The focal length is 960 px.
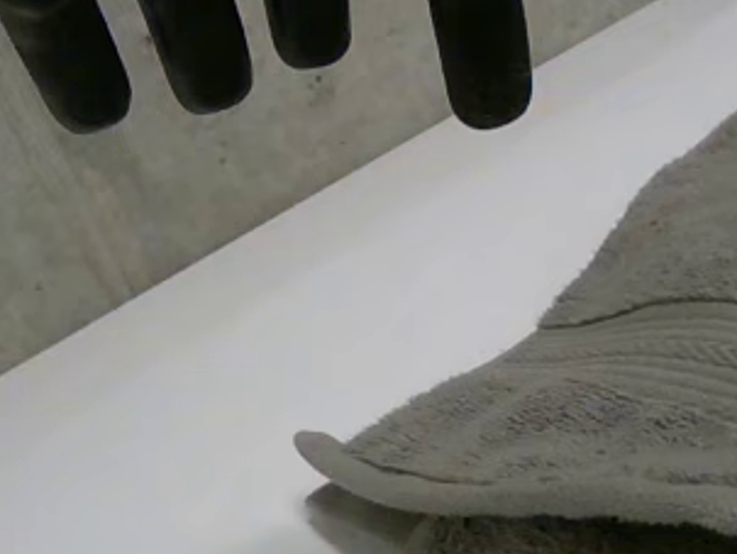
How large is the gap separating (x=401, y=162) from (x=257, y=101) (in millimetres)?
118

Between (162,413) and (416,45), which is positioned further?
(416,45)

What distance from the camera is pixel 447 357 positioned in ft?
1.403

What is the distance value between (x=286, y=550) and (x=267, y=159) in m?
0.449

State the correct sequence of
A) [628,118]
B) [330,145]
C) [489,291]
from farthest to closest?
[330,145] > [628,118] > [489,291]

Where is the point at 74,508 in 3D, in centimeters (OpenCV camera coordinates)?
(-12.7, 10.2, 43.0)

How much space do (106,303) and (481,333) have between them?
0.336 metres

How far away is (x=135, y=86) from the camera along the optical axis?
68.4cm

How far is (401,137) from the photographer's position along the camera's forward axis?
80.7 cm

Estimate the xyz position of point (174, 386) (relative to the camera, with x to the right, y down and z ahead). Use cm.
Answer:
(-10.0, 5.8, 51.1)

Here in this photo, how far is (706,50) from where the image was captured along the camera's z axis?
0.739 metres

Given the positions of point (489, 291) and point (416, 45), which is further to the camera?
point (416, 45)

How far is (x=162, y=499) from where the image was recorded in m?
0.405

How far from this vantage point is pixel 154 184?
69.7 centimetres

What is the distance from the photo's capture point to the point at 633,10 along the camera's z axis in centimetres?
95.3

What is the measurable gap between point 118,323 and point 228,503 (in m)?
0.299

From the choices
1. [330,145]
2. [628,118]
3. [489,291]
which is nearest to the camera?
[489,291]

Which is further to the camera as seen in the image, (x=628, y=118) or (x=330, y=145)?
(x=330, y=145)

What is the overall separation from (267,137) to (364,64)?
10.8 cm

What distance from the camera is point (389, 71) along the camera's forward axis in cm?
80.0

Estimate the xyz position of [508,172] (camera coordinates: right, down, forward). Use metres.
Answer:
(0.094, -0.070, 0.634)

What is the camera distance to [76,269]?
0.670 m

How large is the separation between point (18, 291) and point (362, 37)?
1.078 ft
